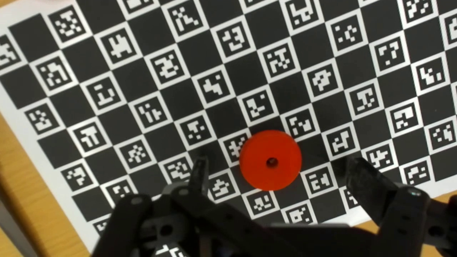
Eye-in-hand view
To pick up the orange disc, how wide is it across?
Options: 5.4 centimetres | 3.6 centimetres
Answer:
3.6 centimetres
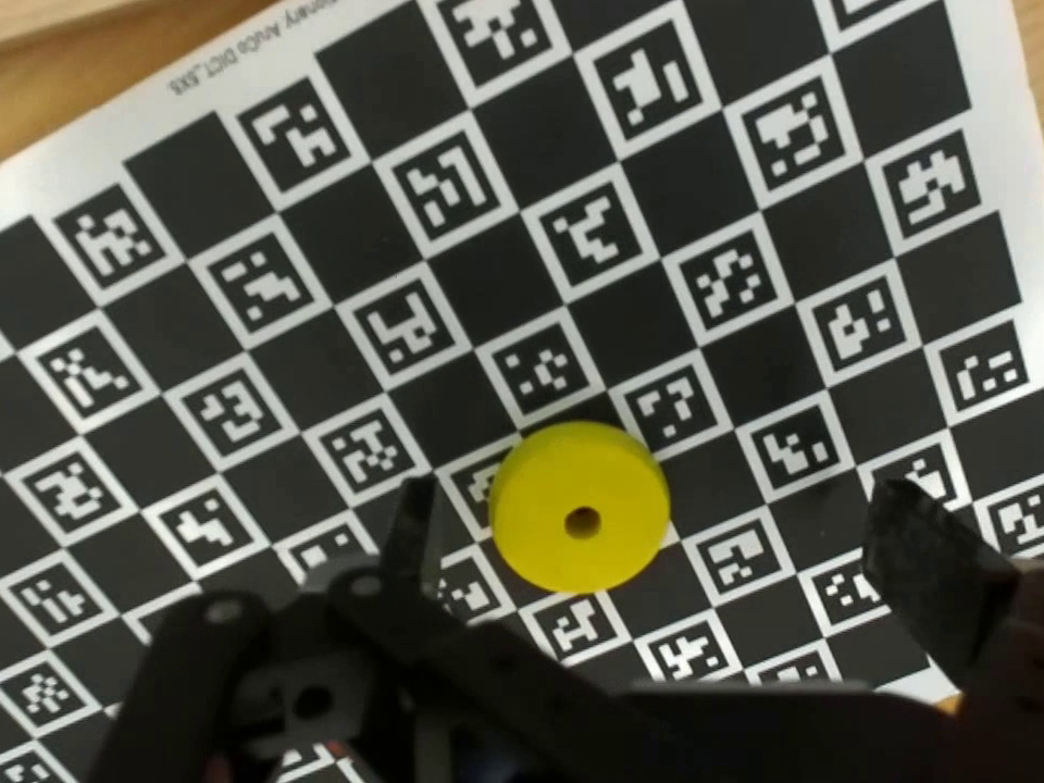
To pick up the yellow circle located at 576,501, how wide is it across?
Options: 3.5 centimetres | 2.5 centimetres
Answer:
3.5 centimetres
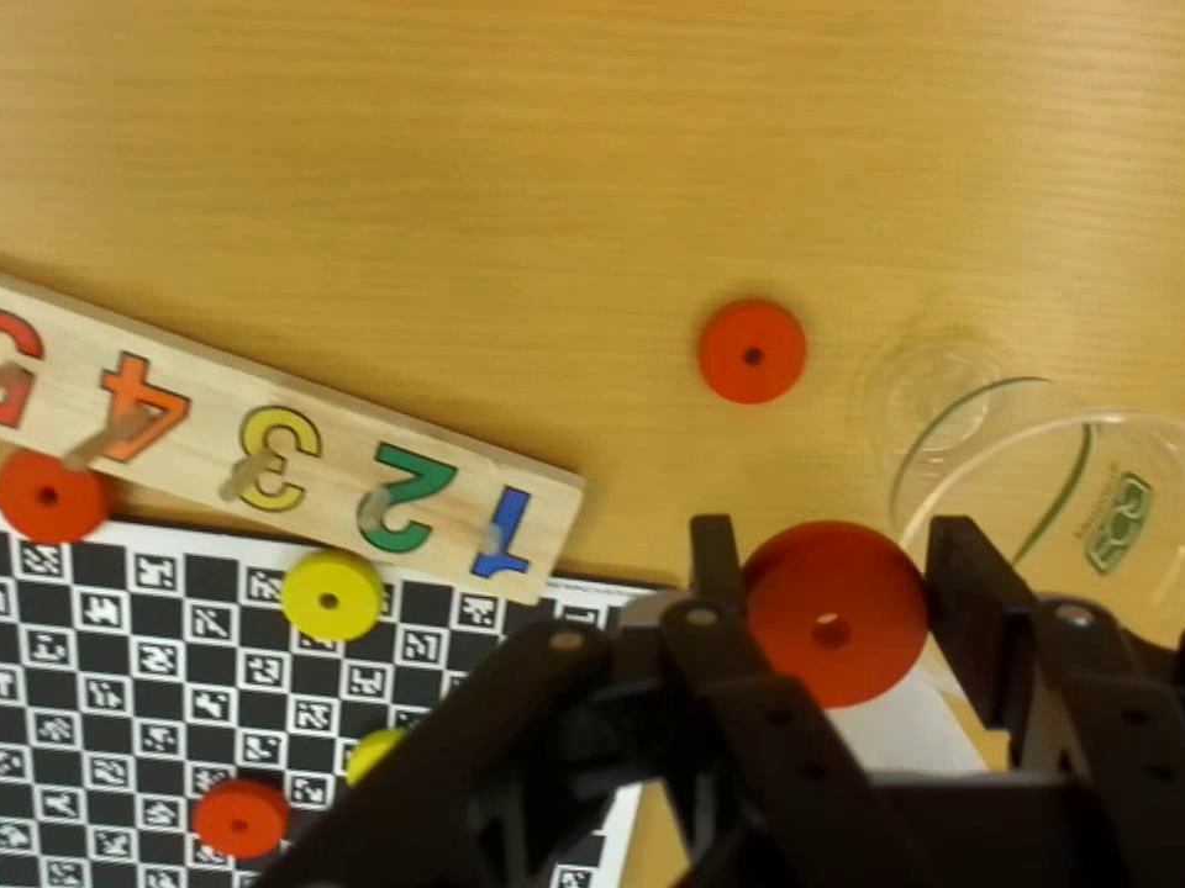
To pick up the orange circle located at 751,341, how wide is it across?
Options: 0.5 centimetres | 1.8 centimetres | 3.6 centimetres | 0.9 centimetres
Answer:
3.6 centimetres
